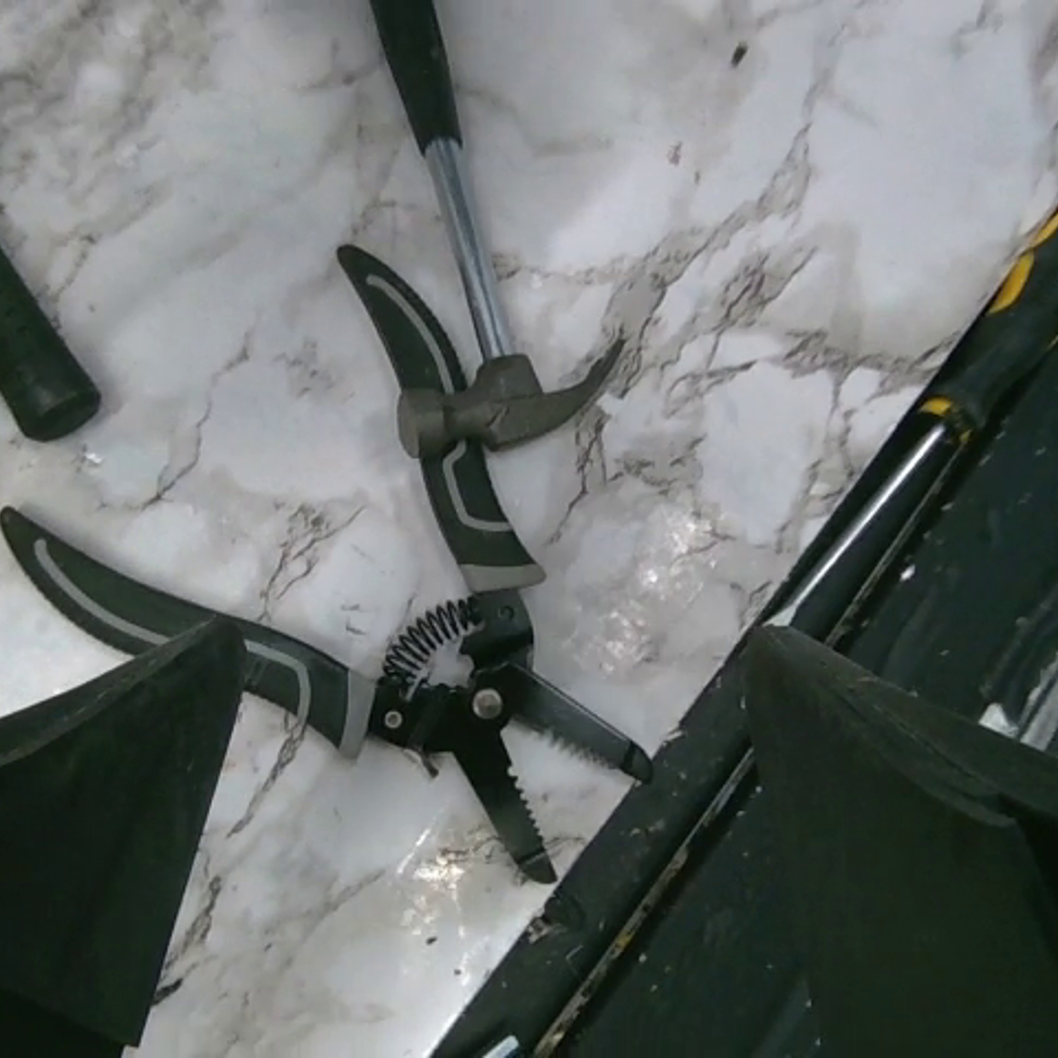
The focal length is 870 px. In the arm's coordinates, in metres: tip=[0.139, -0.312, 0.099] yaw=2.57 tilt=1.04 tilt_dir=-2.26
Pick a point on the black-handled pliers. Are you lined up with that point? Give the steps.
Black-handled pliers: pixel (417, 715)
Going straight down, the gripper lands at: (446, 656)
Offset right in the picture: about -0.008 m
Offset up in the picture: about -0.016 m
Picture right, in the arm's axes = (cos(yaw), sin(yaw)) = (cos(2.57), sin(2.57)) = (-0.841, 0.541)
Picture up, in the arm's axes = (-sin(yaw), cos(yaw)) = (-0.541, -0.841)
Move = offset right * picture right + offset up * picture up = -0.008 * (-0.841, 0.541) + (-0.016) * (-0.541, -0.841) = (0.015, 0.009) m
Target = tip + move = (0.139, -0.312) + (0.015, 0.009) = (0.154, -0.303) m
Length of the move = sqrt(0.015^2 + 0.009^2) = 0.017 m
Lined up (within 0.02 m)? 0.017 < 0.02, so yes
